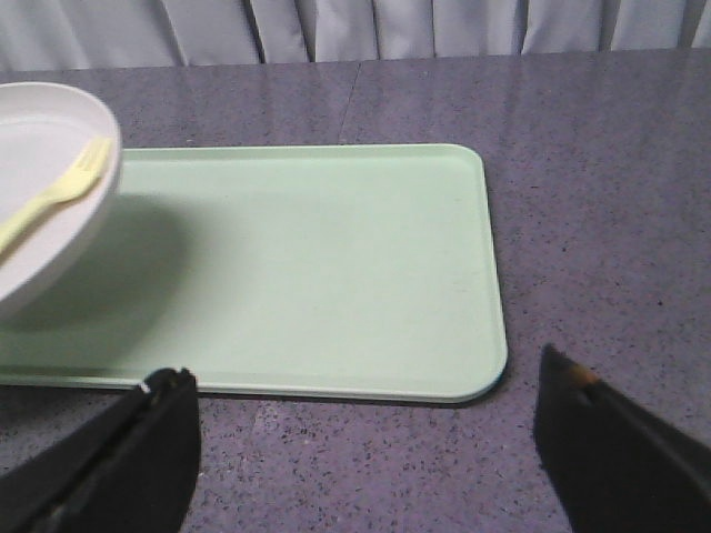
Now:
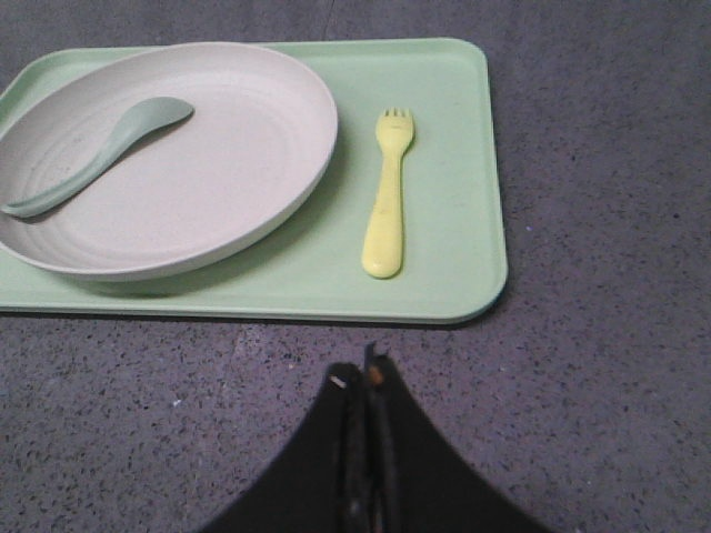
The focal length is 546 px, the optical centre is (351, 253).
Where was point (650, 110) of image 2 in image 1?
[632, 207]
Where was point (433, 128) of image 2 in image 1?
[436, 221]
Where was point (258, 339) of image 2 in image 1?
[276, 415]
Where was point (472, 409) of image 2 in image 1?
[478, 484]
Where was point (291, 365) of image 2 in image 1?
[307, 441]
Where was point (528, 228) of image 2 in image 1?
[525, 312]
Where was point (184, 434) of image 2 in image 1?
[206, 507]
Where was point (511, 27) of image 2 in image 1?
[504, 133]
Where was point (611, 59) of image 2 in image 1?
[595, 162]
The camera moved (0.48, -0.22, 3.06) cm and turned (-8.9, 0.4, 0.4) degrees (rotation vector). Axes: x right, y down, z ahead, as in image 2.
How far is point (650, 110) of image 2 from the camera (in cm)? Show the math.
In image 1: (632, 207)
Lens distortion: small
With the camera's turn undone = (632, 207) rotated by (8.9, -0.4, -0.4) degrees = (634, 118)
Disparity in x = 634 - 650 = -16 px
Pixels from centre = 634 - 351 = 283 px
Depth = (focal length * move right - pixels from centre * move ahead) / disparity = (546 * 0.48 - 283 * 3.06) / (-16) = (262.08 - 865.98) / (-16) = -603.9 / (-16) = 37.7 cm
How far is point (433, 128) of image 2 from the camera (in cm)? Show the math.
In image 1: (436, 221)
Lens distortion: small
With the camera's turn undone = (436, 221) rotated by (8.9, -0.4, -0.4) degrees = (433, 134)
Disparity in y = 134 - 128 = 6 px, too small to triangulate
Depth ~ 38.2 cm
